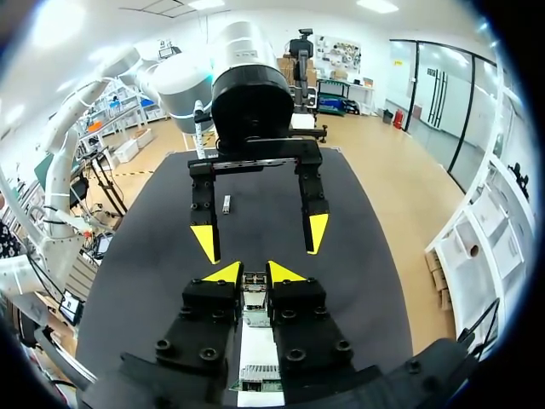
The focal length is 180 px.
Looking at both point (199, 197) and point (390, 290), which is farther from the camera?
point (390, 290)

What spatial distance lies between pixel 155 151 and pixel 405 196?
346.2 centimetres

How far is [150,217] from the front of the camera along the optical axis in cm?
40.9

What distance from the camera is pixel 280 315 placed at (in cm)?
6.8

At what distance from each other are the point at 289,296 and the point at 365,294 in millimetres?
280

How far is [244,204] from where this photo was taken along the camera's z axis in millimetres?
433

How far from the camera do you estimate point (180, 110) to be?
26.6cm

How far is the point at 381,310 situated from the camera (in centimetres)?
22.0

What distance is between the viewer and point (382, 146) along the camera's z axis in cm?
222.1

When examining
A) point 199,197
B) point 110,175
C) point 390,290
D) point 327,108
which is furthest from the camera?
point 327,108

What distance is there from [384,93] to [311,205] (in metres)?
5.096

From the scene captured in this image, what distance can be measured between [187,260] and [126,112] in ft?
11.393

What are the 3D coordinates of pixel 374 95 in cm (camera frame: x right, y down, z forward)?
(282.9, -255.6, 327.6)

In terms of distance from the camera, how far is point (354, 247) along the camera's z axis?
12.84 inches

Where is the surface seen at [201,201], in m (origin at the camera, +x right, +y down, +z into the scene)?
(-0.055, 0.003, 0.162)

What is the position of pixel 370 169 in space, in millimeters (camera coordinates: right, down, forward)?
(1276, -341, 1805)

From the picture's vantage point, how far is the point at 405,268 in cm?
91.7

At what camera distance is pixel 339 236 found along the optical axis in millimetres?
350

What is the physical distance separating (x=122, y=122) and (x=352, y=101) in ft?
16.852

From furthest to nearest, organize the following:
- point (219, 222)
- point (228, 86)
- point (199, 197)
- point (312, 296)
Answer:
point (219, 222) → point (199, 197) → point (228, 86) → point (312, 296)

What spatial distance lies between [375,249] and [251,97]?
14.57 inches

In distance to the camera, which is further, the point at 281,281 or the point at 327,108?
the point at 327,108

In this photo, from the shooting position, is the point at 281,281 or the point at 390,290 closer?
the point at 281,281
